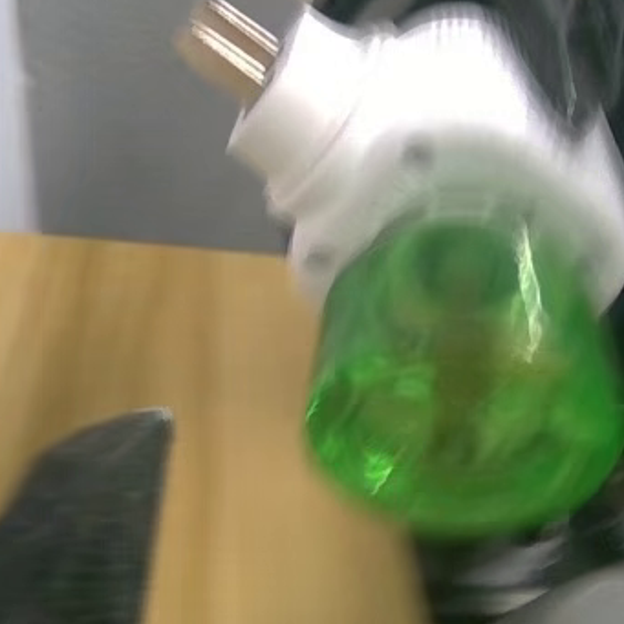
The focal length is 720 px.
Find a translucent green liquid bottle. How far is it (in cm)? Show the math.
Position in the image: (467, 412)
Endpoints: (451, 213), (473, 534)
Size in the image = √((473 - 451)² + (534 - 213)²) = 322 px
Real size ≈ 4.6 cm
Depth = focal length × real size / size in the image = 720 × 4.6 / 322 = 10.3 cm
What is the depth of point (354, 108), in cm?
10.9
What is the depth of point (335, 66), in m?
0.110
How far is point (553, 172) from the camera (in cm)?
10.8
